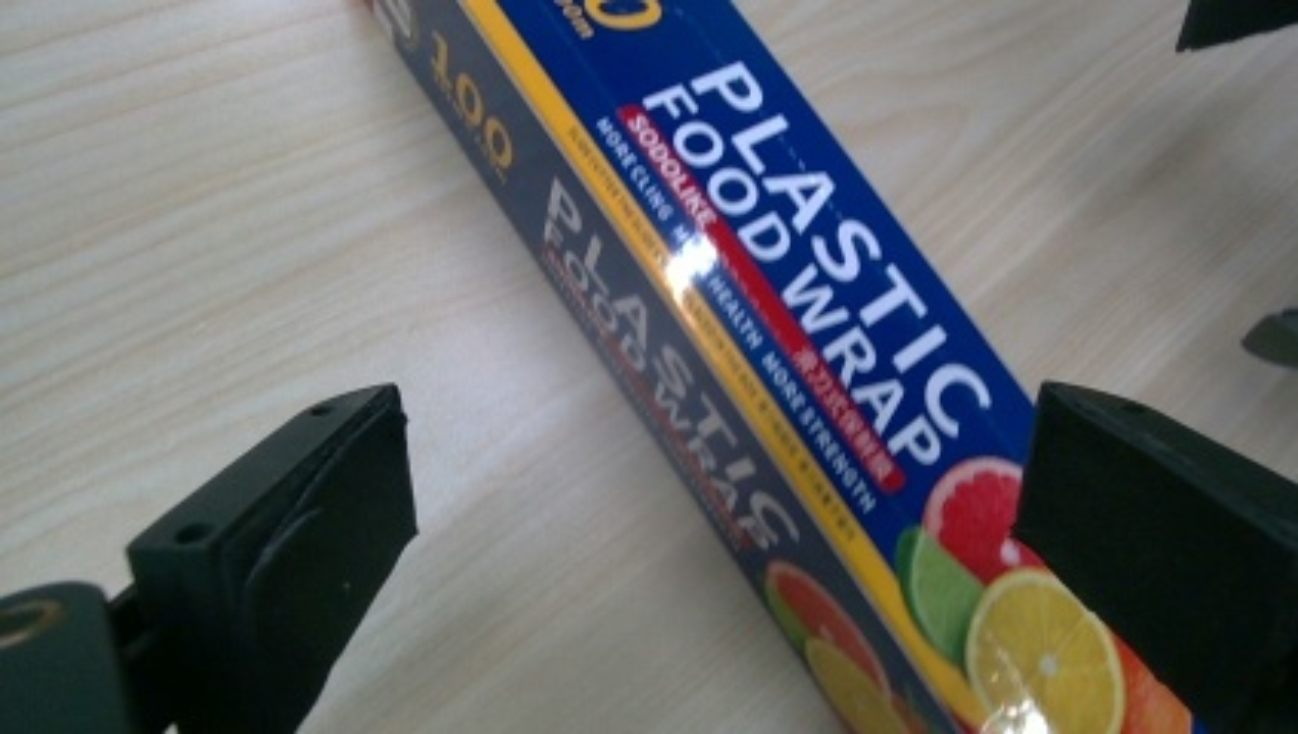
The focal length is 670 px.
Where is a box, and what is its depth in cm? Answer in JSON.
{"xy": [828, 396], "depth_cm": 11.6}
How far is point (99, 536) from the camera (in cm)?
13.3
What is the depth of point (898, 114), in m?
0.21
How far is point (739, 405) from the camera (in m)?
0.12
